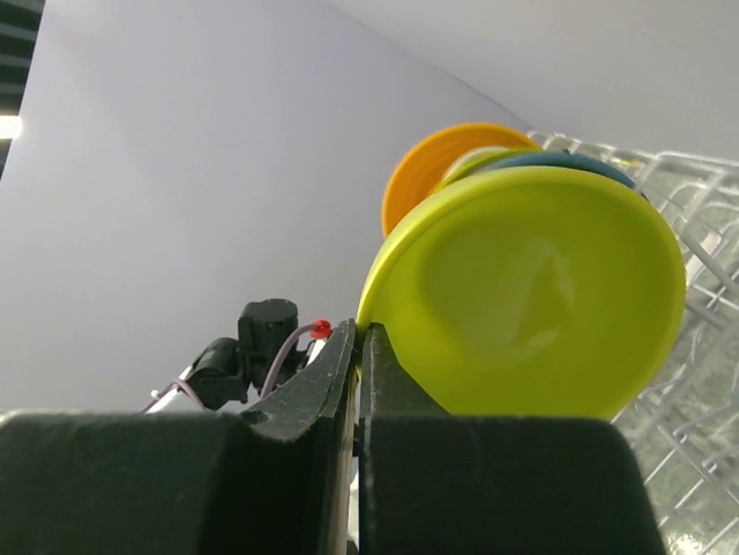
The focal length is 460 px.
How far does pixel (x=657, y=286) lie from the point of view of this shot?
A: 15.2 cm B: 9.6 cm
A: 15.2 cm

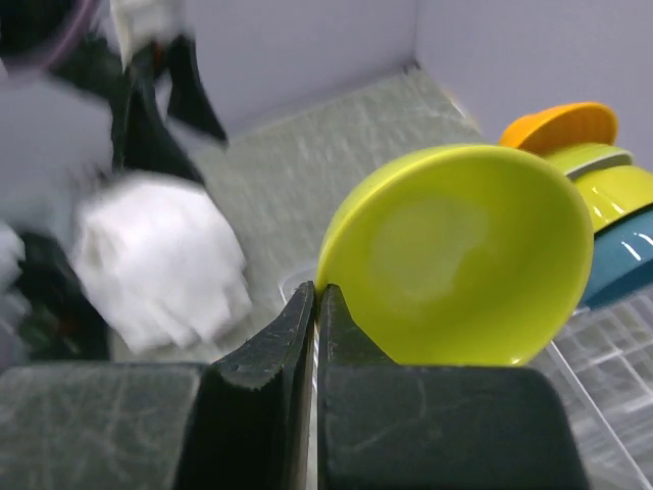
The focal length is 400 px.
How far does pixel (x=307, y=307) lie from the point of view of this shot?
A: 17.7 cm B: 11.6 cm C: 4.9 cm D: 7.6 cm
B: 11.6 cm

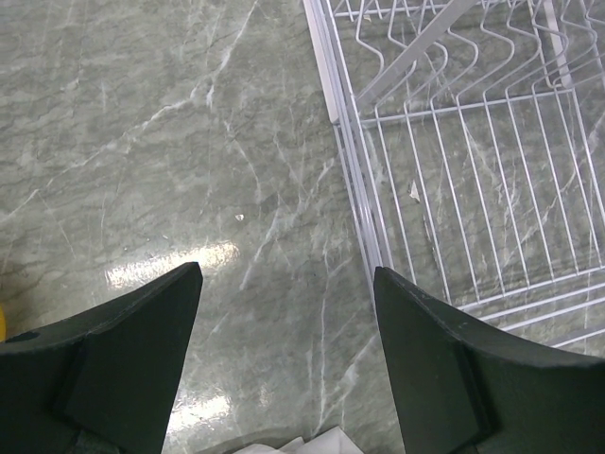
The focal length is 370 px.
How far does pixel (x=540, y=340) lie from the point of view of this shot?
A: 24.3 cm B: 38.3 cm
B: 38.3 cm

